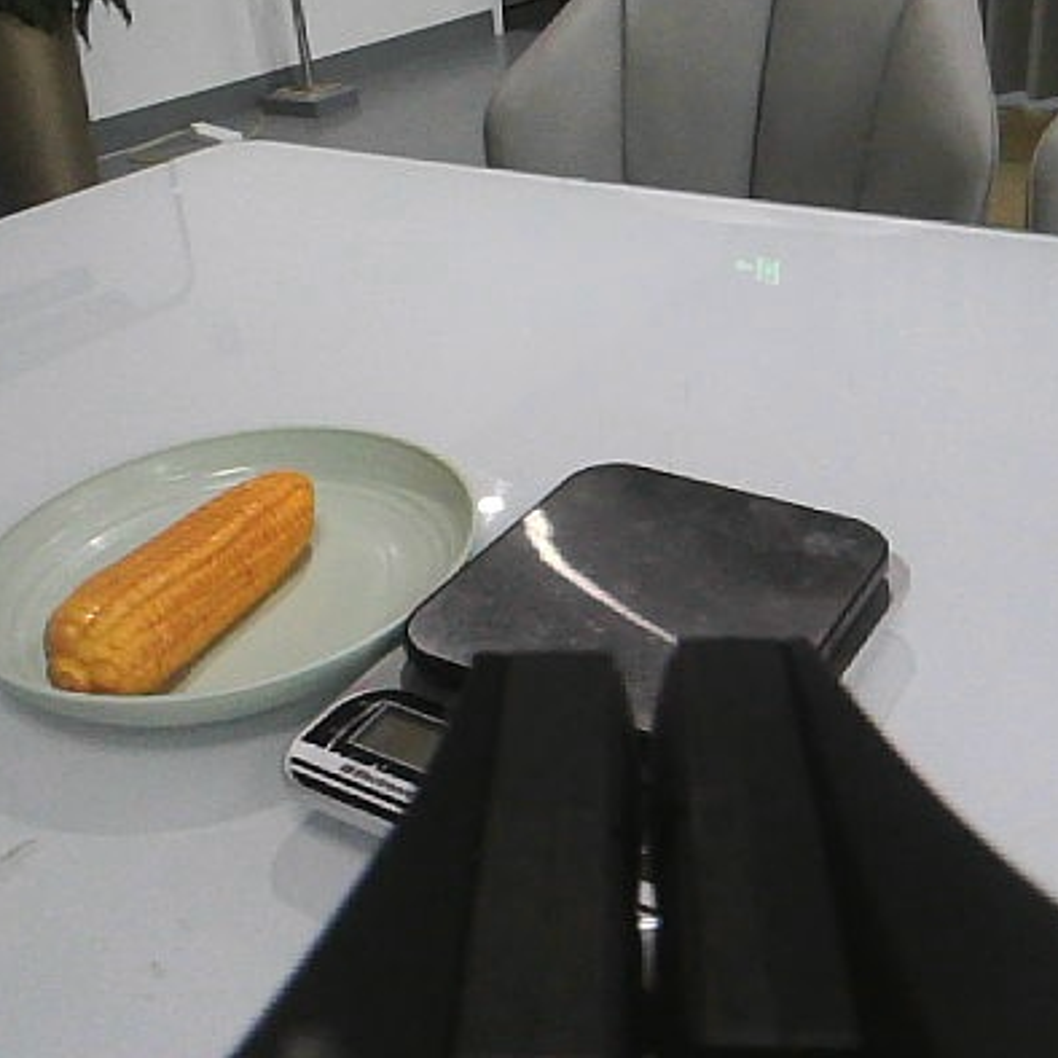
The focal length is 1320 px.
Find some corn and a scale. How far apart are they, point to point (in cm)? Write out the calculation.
Corn: at (140, 621), depth: about 46.5 cm
Scale: at (635, 559), depth: about 48.4 cm
Offset in the image plane: about 17.4 cm
Depth offset = 48.4 - 46.5 = 1.9 cm
Total distance = sqrt(offset in the image plane^2 + depth offset^2) = sqrt(17.4^2 + 1.9^2) = 17.5 cm
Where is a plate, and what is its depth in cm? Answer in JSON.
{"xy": [396, 514], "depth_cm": 57.8}
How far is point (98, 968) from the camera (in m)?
0.381
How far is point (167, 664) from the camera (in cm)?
47.1
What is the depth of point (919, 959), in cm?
6.8
